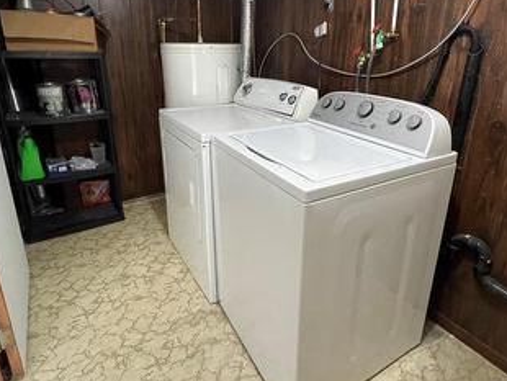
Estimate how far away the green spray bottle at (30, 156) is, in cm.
214.8
